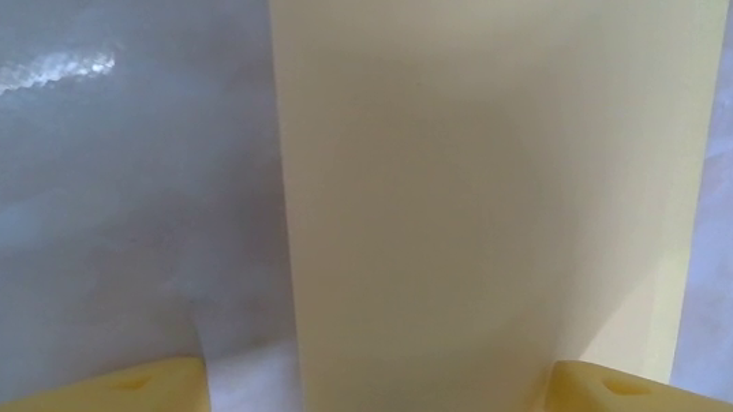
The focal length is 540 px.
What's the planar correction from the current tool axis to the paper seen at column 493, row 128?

right by 19 mm; up by 41 mm

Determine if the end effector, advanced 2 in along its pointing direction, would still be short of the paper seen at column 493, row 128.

no

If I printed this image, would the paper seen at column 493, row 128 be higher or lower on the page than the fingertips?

higher

